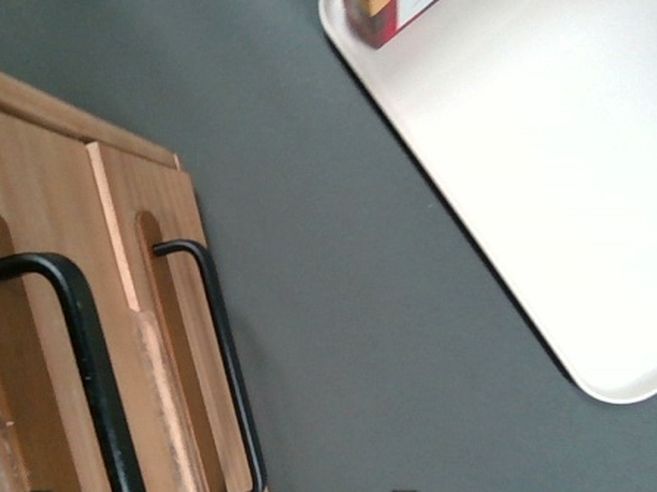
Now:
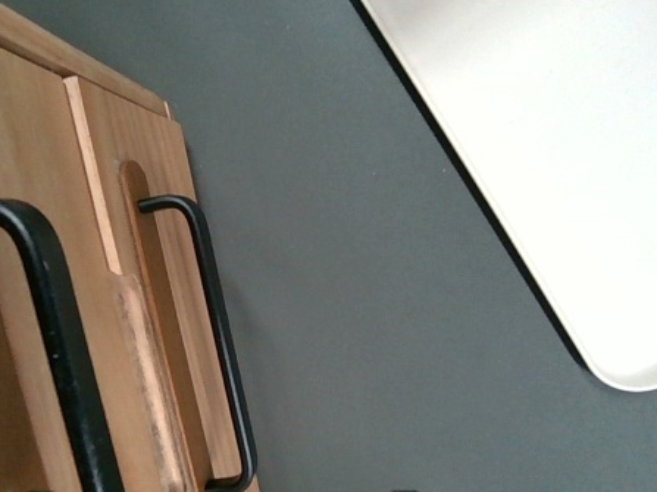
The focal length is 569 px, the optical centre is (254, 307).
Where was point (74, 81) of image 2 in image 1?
[95, 146]
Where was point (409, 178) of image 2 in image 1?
[398, 214]
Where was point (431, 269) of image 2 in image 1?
[423, 296]
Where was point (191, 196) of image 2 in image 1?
[200, 239]
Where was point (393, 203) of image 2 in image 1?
[385, 237]
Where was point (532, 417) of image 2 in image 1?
[528, 432]
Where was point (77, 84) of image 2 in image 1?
[97, 148]
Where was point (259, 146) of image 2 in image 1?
[261, 190]
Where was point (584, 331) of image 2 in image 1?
[570, 348]
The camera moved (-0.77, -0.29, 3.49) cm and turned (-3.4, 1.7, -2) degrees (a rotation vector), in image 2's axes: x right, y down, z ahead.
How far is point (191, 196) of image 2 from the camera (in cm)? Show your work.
In image 1: (200, 239)
Lens distortion: small
Corrected for the turn = (200, 239) rotated by (3.4, -1.7, 2) degrees = (185, 202)
Shift in x = 185 − 191 = -6 px, too small to triangulate
Estimated depth ≈ 39.9 cm
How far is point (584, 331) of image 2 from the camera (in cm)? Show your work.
In image 1: (570, 348)
Lens distortion: small
Corrected for the turn = (570, 348) rotated by (3.4, -1.7, 2) degrees = (546, 324)
Shift in x = 546 − 584 = -38 px
Pixels from centre = 546 − 254 = 292 px
Depth = (focal length × move right − pixels from centre × move ahead) ÷ shift = (569 × (-0.77) − 292 × 3.49) ÷ (-38) = (-438.13 − 1019.08) ÷ (-38) = -1457.21 ÷ (-38) = 38.3 cm
